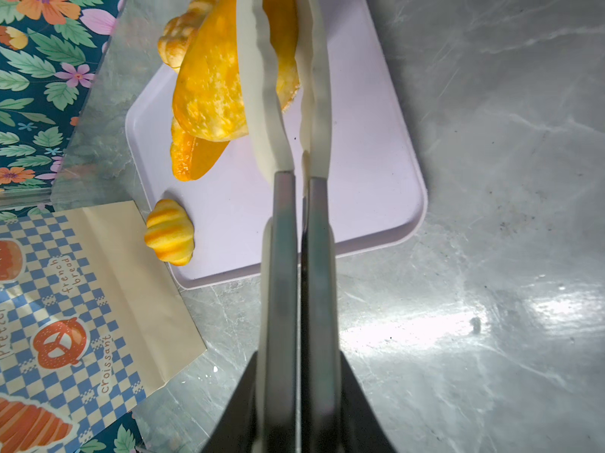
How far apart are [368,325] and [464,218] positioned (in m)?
0.127

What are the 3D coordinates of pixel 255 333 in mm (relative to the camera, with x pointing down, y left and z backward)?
(135, 63, -346)

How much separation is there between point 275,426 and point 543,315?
21.1 cm

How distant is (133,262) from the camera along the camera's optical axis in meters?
0.400

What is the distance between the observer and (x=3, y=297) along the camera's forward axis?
280mm

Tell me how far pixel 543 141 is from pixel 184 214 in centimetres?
37.7

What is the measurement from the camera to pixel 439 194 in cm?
19.6

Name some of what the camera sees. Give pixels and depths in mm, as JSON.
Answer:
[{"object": "oval bun", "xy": [210, 90], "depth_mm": 148}, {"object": "lilac tray", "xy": [368, 176], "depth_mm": 219}]

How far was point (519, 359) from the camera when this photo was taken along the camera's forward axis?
0.635 ft

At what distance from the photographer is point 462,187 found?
0.188 meters

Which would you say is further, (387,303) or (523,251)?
(387,303)

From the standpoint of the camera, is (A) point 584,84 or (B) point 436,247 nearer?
(A) point 584,84

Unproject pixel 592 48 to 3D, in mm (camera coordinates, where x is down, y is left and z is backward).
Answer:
(-93, -161, -141)

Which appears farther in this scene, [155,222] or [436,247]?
[155,222]

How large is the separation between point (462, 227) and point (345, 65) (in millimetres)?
152

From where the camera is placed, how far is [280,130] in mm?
92

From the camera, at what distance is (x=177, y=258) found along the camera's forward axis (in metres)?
0.359

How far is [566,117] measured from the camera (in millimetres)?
153
